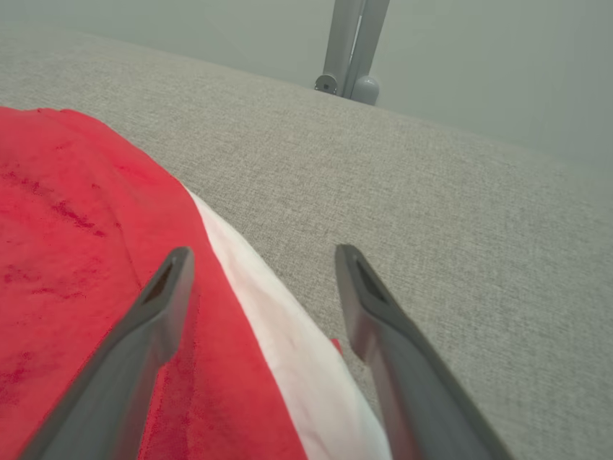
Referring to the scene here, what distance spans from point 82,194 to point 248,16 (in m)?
0.485

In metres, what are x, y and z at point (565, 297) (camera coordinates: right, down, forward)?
(0.110, 0.029, 0.169)

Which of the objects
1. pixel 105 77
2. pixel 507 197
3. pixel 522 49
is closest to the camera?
pixel 507 197

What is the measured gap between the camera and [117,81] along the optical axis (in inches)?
9.67

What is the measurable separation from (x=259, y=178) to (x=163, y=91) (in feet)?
0.383

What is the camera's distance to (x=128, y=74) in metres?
0.254

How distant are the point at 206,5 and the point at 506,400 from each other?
582 millimetres

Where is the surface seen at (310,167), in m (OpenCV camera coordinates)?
(0.002, -0.035, 0.200)

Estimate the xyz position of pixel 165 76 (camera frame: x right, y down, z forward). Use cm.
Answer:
(-10.6, -11.7, 25.8)

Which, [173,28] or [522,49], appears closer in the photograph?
[522,49]

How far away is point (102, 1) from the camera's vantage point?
0.543 meters

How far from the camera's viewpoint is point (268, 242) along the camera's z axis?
16.2cm

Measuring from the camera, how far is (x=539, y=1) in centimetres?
41.0

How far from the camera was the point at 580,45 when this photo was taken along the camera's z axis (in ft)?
1.394

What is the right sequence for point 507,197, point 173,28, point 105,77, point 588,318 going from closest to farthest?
1. point 588,318
2. point 507,197
3. point 105,77
4. point 173,28

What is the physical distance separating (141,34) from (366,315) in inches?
26.16

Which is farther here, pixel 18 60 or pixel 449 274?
pixel 18 60

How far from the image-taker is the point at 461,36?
45.6cm

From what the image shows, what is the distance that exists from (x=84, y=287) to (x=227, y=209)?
0.251 ft

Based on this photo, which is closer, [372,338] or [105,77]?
[372,338]

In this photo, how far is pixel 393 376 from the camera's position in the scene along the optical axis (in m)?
0.075

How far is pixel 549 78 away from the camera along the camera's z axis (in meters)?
0.457

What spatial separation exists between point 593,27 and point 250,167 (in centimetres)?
43.7
